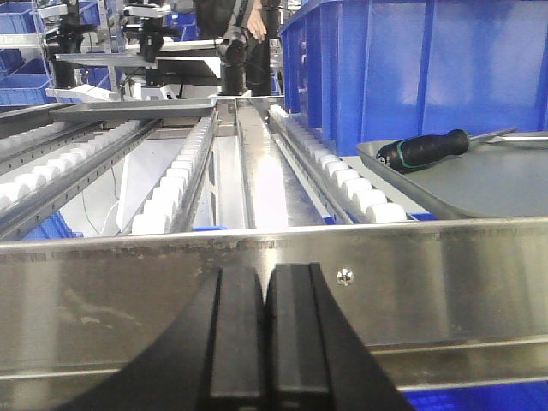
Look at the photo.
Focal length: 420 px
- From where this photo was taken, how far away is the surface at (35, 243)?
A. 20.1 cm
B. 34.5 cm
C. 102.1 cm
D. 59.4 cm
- A
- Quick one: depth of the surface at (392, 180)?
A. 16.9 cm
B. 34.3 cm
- B
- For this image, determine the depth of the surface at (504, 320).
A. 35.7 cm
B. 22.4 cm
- B
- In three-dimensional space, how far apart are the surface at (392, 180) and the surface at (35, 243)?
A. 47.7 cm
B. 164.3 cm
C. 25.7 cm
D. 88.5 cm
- C
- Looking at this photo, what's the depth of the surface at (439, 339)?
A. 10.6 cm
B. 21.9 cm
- B
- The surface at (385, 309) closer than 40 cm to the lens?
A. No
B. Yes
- B
